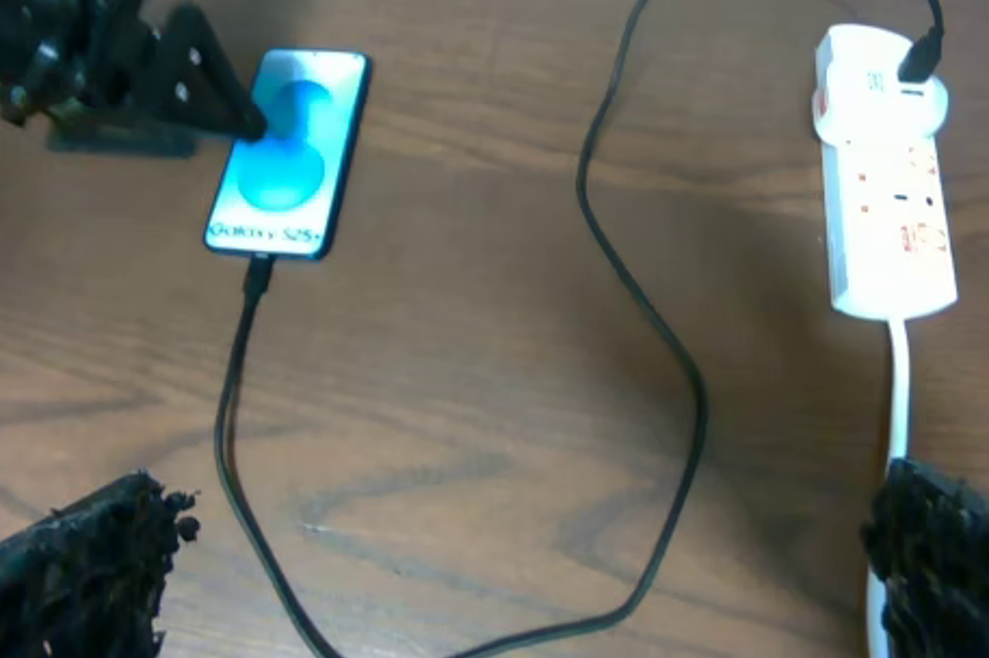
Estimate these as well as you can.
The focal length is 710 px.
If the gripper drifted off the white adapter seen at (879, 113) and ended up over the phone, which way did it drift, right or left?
Left.
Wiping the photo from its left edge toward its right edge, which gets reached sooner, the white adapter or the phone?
The phone.
